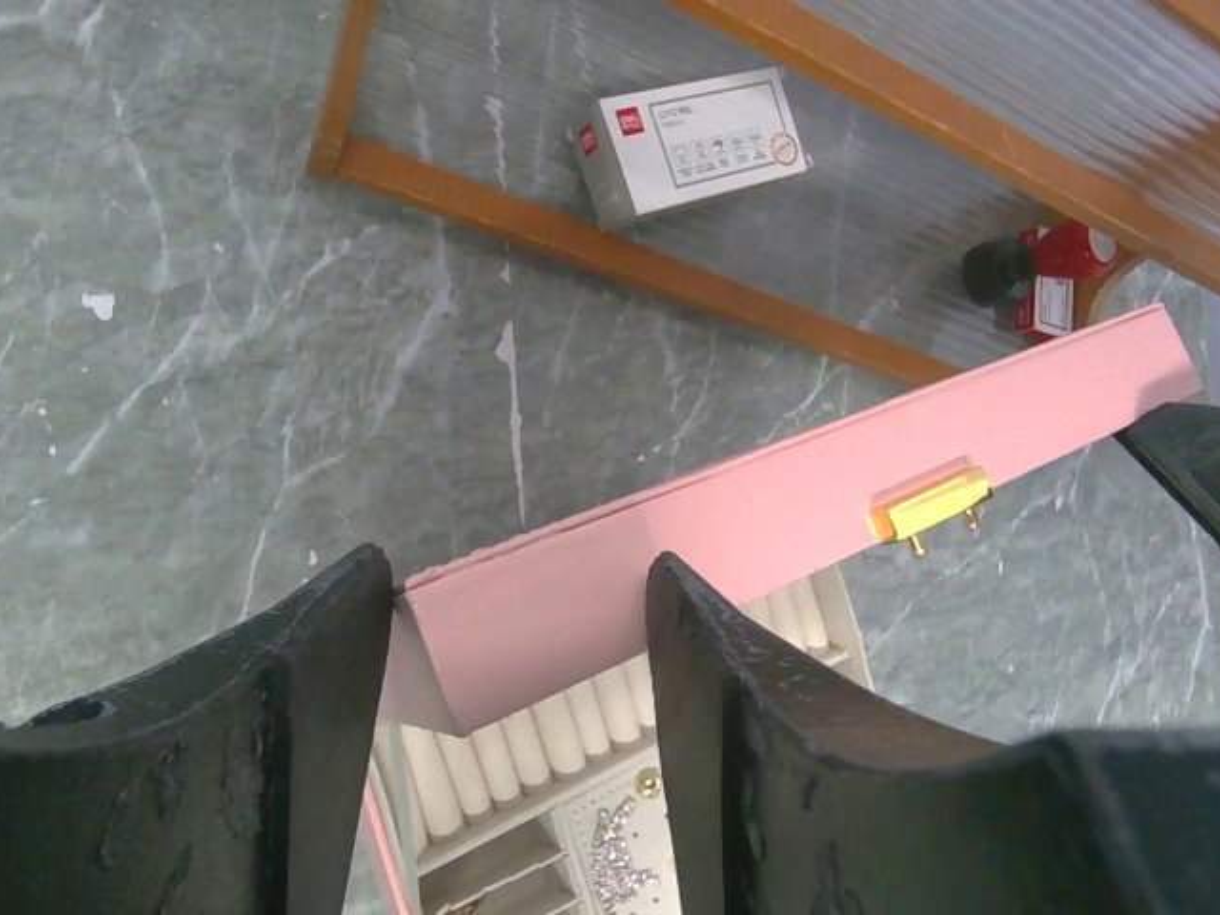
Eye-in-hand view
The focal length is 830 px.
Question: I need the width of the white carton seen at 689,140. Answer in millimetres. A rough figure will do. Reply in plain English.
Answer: Roughly 55 mm.

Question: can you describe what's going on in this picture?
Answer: dark gripper fingers are around the edge of a pink lid with a gold clasp, above a case with cream padded rolls and a sparkly piece inside. it's all on a green marbled surface with pale streaks. behind it there's a wooden-framed rack with ribbed clear panels, holding a white box and some red and black items.

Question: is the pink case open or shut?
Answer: open

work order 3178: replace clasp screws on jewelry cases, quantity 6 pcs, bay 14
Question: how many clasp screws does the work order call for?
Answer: it calls for 6 pcs.

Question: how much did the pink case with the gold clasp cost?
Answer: i can't tell what it cost from the photo.

